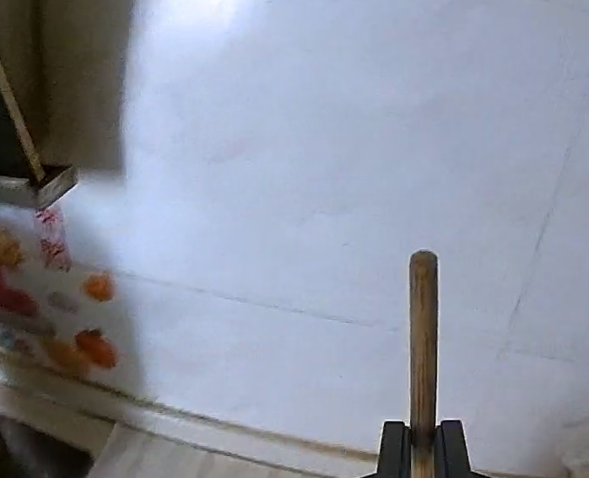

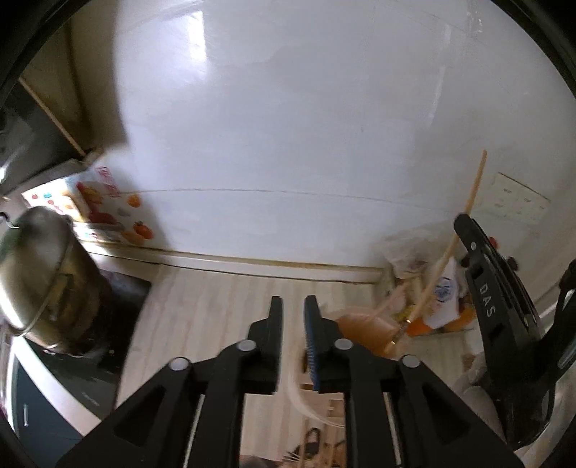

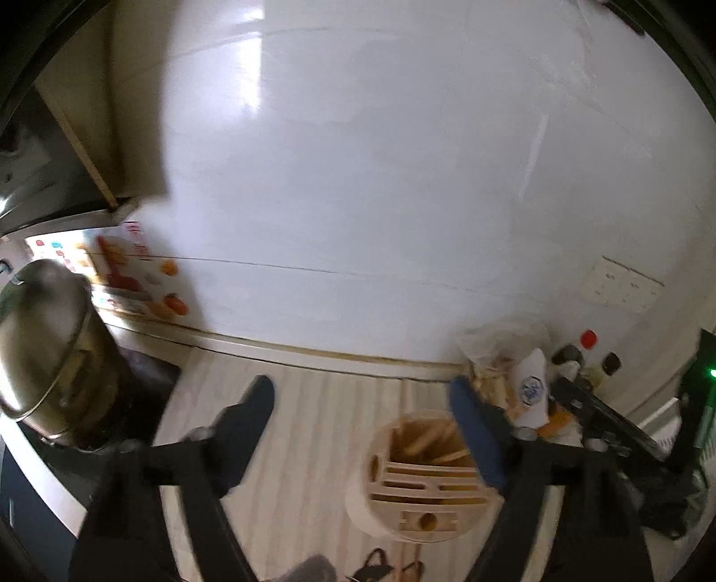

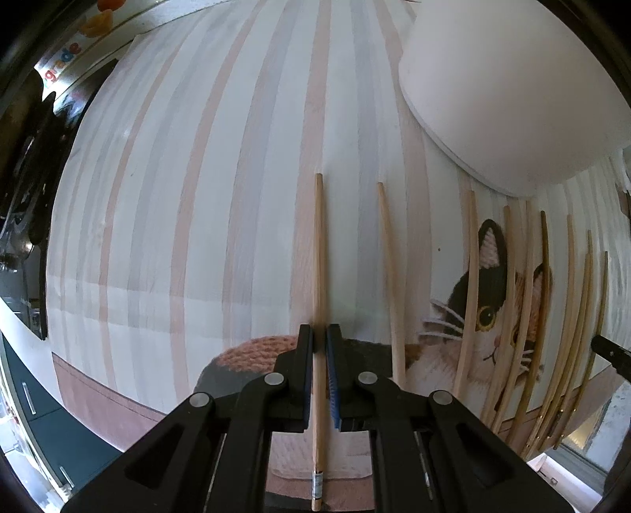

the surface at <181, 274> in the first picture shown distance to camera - 0.48 metres
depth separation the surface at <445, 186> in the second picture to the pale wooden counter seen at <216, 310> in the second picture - 0.16 metres
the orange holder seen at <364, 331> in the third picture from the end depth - 0.23 metres
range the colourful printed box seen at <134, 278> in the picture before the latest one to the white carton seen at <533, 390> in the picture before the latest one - 0.71 metres
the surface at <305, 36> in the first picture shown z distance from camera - 0.34 metres
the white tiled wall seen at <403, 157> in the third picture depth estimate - 0.24 metres
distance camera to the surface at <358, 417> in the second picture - 0.04 metres
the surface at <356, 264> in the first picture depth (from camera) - 0.42 metres
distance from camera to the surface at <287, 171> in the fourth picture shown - 0.13 metres
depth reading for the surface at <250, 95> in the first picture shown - 0.37 metres
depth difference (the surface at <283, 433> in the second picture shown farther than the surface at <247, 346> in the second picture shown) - 0.21 metres
